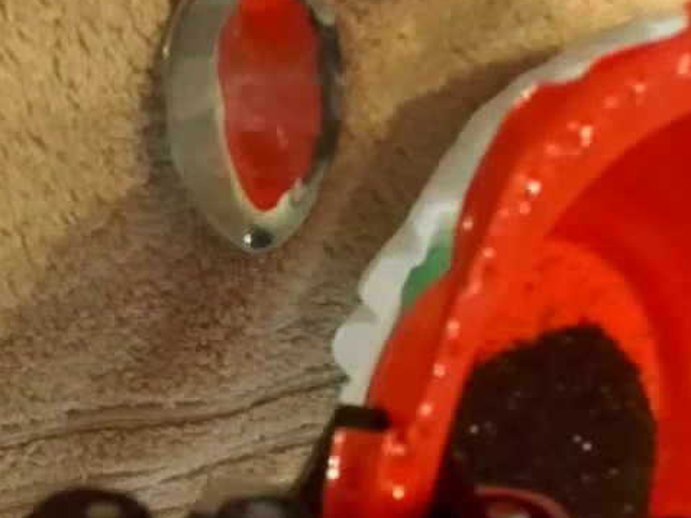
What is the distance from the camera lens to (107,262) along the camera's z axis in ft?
0.783

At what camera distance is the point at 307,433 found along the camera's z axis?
0.986 feet

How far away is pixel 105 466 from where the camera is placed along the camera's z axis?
26.3cm

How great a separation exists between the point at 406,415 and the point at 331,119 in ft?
0.353

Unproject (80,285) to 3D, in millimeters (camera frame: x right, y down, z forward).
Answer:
(-60, 6, 237)

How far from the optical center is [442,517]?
0.437 ft

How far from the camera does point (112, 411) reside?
258mm

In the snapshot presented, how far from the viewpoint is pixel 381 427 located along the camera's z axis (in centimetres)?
13.8

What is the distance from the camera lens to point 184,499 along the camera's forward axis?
0.939 ft

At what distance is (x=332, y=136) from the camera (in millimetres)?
234

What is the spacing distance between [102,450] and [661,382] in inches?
5.17

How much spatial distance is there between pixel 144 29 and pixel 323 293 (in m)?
0.089

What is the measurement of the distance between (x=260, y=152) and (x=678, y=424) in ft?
0.324

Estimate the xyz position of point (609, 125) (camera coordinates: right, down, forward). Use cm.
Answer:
(3.3, -1.7, 14.7)

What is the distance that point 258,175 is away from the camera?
0.226 metres

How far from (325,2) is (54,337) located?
3.73 inches

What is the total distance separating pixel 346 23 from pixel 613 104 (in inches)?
4.18

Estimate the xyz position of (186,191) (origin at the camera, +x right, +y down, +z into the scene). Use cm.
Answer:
(-3.6, -1.5, 24.1)
